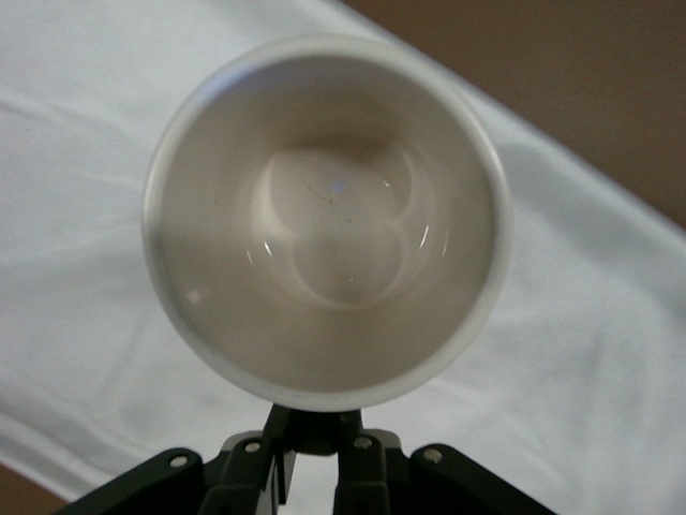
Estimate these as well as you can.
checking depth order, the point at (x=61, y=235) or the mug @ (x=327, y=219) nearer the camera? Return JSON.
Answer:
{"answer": "mug @ (x=327, y=219)"}
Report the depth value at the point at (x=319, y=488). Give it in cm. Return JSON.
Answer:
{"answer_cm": 30.3}
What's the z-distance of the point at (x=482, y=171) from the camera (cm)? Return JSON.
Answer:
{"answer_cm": 12.3}
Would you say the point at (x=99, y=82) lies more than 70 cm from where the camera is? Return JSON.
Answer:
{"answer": false}
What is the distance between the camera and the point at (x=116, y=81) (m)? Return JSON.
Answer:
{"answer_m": 0.279}
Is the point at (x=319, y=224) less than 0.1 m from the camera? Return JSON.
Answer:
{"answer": false}
